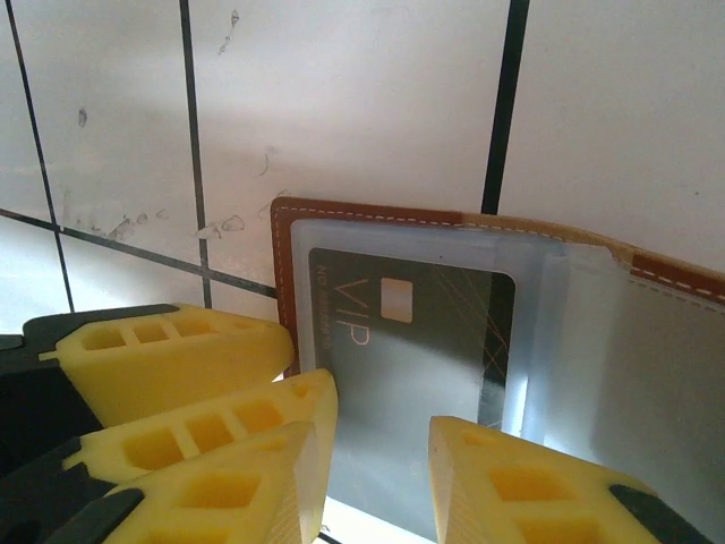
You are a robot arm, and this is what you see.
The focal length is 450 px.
### lateral offset of the thin credit card at (414, 334) from the gripper fingers (mm)? Roughly is fine.
right: 11 mm

### Along the approach vector, what's the offset from the TCP to the thin credit card at (414, 334) (mm)? Roughly is fine.
25 mm

